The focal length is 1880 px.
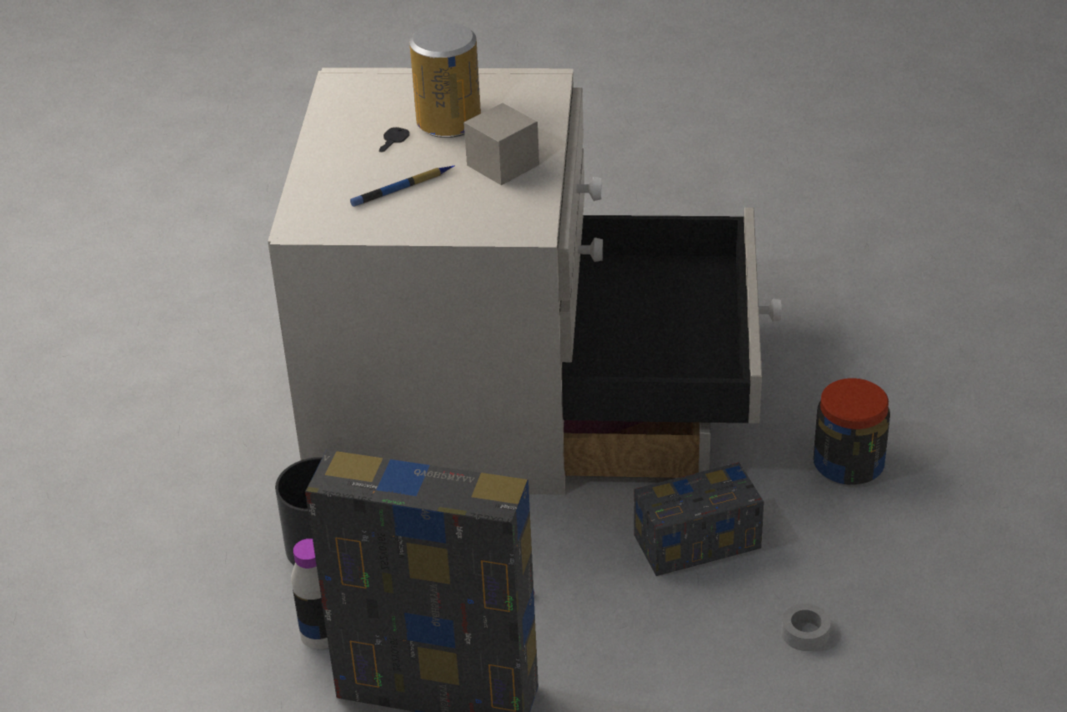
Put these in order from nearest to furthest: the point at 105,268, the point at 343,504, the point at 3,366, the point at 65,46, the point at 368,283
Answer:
the point at 343,504
the point at 368,283
the point at 3,366
the point at 105,268
the point at 65,46

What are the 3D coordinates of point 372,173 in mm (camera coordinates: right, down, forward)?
(-177, -200, 2066)

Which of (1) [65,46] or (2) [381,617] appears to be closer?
(2) [381,617]

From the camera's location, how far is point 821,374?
231.8cm

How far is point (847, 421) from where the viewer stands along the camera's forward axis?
6.894 feet

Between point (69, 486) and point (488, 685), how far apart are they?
62.9 cm

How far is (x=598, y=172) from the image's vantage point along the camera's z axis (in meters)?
2.69

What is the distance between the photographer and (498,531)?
1725mm

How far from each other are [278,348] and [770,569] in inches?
28.16

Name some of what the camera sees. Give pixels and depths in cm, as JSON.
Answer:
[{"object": "block", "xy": [502, 143], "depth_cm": 200.8}]

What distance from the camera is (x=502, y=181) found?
2.04 meters

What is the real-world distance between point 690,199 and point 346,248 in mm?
786

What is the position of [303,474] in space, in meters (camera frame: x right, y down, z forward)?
(-0.257, 0.132, 2.095)

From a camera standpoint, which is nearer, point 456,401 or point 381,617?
point 381,617

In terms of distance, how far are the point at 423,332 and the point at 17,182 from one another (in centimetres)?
95.8

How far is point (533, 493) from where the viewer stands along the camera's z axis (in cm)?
216.8

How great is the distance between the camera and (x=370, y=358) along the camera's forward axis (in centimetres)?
205.6

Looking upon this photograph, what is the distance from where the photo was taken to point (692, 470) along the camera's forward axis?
215.6 cm
